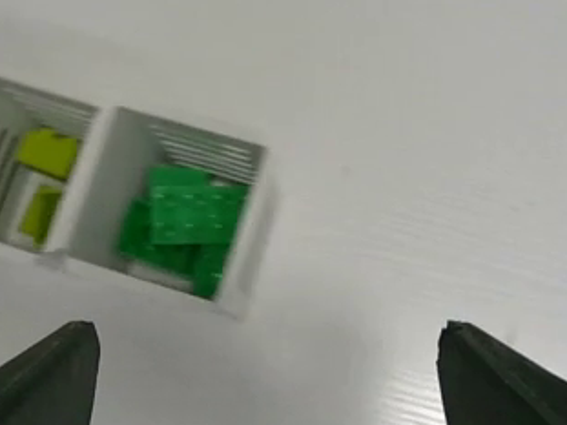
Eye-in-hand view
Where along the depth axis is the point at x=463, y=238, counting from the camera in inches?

16.4 inches

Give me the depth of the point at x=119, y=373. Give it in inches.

16.2 inches

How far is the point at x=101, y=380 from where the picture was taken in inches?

16.2 inches

